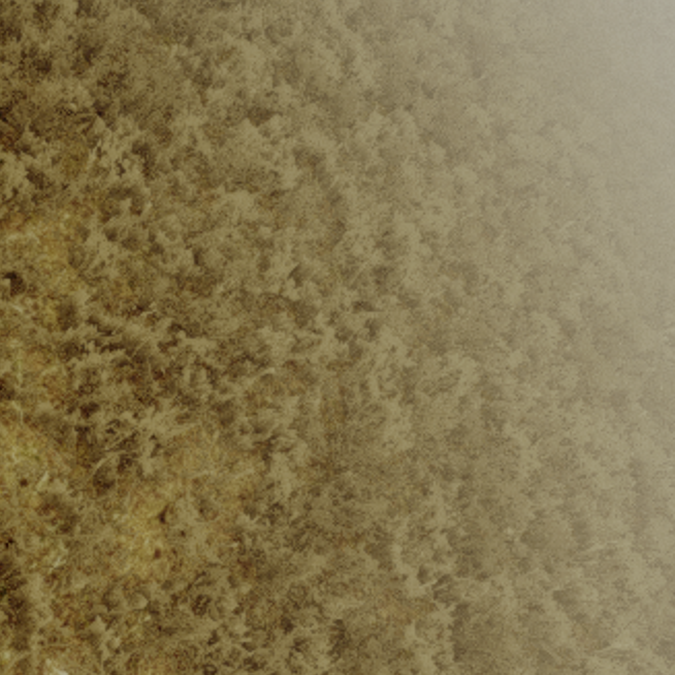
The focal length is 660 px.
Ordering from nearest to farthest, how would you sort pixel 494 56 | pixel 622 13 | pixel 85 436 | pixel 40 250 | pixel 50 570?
pixel 50 570 < pixel 85 436 < pixel 40 250 < pixel 494 56 < pixel 622 13

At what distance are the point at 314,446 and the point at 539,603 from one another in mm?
3024

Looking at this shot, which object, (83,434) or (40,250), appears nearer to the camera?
(83,434)

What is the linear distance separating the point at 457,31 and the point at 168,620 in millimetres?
11366

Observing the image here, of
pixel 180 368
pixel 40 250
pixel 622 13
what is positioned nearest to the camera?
pixel 40 250

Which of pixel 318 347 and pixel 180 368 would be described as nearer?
pixel 180 368

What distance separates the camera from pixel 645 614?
8.36m

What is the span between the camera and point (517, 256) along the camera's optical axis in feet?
32.2

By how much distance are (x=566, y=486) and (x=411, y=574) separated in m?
3.71

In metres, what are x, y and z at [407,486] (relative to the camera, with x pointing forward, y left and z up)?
(6.91, -0.65, -1.46)

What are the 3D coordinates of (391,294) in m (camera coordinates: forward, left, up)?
(7.99, -0.59, 0.54)

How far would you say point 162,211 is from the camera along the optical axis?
19.9 feet

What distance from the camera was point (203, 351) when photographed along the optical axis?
5.26 metres

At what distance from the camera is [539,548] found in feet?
25.6

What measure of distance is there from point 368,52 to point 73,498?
7492mm

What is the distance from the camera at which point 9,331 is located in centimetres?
457

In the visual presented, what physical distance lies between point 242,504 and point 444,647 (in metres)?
2.14

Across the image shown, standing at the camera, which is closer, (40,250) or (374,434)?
(40,250)

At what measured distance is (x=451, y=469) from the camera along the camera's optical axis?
7293mm

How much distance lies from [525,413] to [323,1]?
6552mm

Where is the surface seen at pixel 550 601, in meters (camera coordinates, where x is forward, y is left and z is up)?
(6.96, -1.99, -2.51)

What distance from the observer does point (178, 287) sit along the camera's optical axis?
577cm

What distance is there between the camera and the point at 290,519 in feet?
16.9
